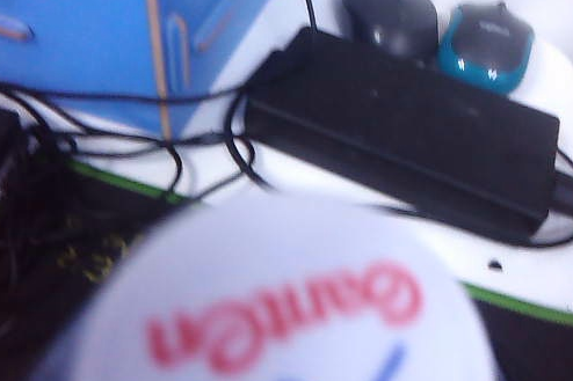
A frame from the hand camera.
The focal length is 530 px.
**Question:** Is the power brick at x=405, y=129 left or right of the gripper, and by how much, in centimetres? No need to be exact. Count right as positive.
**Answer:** +4

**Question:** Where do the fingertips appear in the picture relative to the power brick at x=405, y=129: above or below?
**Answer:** below

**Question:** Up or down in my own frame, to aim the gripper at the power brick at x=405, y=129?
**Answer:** down

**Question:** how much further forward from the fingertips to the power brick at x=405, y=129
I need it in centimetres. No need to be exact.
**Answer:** 17

